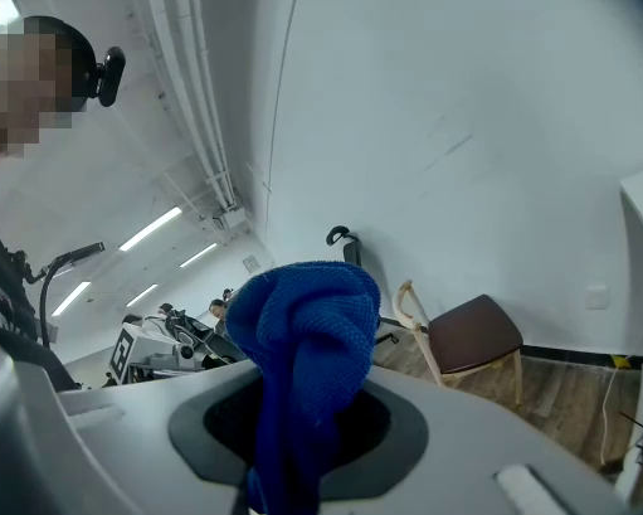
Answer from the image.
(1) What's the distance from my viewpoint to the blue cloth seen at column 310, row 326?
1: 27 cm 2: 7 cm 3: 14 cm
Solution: 2: 7 cm
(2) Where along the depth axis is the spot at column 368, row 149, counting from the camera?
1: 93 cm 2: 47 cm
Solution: 1: 93 cm
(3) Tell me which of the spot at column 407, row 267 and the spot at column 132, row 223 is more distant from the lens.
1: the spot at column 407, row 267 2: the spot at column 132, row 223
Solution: 2: the spot at column 132, row 223
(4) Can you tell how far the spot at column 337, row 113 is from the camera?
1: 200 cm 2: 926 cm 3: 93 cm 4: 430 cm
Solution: 3: 93 cm
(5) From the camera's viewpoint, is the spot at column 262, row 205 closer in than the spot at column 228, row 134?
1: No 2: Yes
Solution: 1: No
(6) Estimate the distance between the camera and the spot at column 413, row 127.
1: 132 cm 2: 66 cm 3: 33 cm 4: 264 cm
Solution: 2: 66 cm
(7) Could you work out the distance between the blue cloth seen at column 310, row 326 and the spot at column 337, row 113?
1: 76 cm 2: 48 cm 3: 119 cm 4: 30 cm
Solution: 3: 119 cm
